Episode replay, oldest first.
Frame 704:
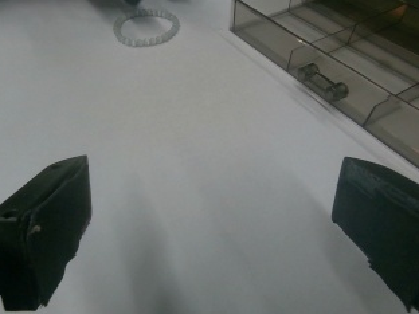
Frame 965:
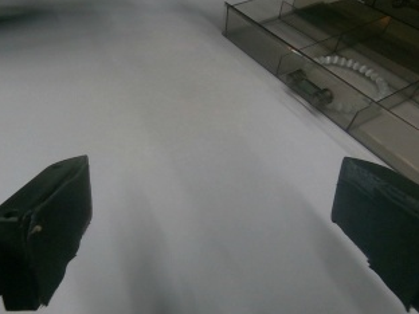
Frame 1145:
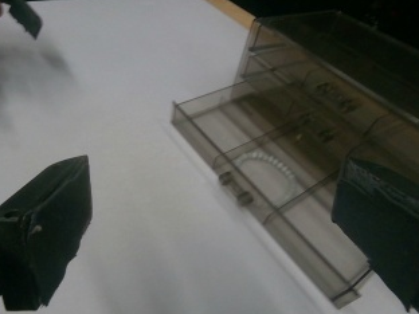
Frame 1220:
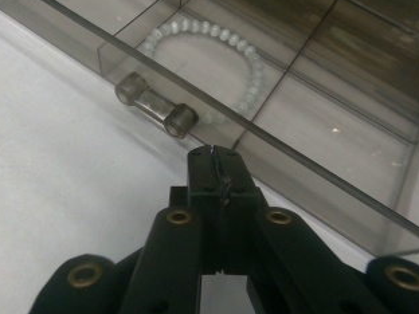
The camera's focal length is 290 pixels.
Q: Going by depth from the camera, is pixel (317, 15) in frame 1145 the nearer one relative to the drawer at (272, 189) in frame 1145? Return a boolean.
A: false
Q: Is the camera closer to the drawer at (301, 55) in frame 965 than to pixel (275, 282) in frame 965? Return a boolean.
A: false
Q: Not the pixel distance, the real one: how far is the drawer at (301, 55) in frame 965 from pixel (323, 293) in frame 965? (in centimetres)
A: 15.1cm
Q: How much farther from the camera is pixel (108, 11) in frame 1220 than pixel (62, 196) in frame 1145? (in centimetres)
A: 8.6cm
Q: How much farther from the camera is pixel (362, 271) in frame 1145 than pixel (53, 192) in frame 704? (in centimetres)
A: 17.9cm
